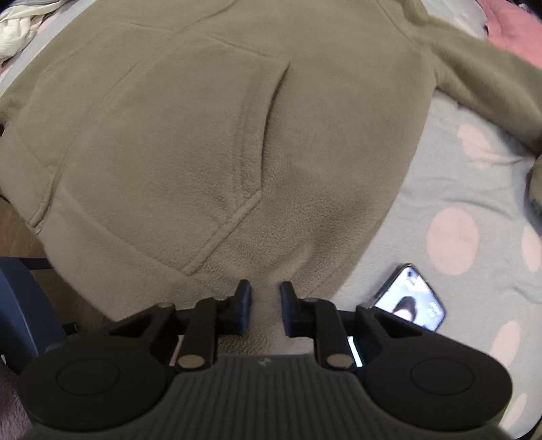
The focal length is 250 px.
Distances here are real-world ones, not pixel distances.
Give an estimate of the distance between the spot at pixel 280,183 and the spot at pixel 307,281. Roughly is fine. Reply in plain English.
Straight-line distance, the spot at pixel 280,183 to the spot at pixel 307,281: 6 centimetres.

Judging by depth only, is the spot at pixel 100,117 nearer to the viewer than the spot at pixel 102,172? Reply YES or NO.
NO.

What's the length of the vector from the spot at pixel 229,142 to the spot at pixel 100,117? Roughly is fine. Answer in a sentence.
The vector from the spot at pixel 229,142 to the spot at pixel 100,117 has a length of 14 centimetres.

How far is the spot at pixel 241,145 from me, looking through this camera? Roughly is fine. Answer in a sentence.
The depth of the spot at pixel 241,145 is 16 centimetres.

Camera distance of the spot at pixel 93,269? Roughly is fine. Answer in a sentence.
The camera sees the spot at pixel 93,269 at a depth of 14 centimetres.

Estimate the camera's range to the spot at pixel 280,183. Roughly is fine. Answer in a sentence.
The scene depth at the spot at pixel 280,183 is 15 centimetres.

What's the spatial distance between the spot at pixel 102,172 and the spot at pixel 93,269? Roughly is fine. Answer in a sentence.
The distance from the spot at pixel 102,172 to the spot at pixel 93,269 is 7 centimetres.

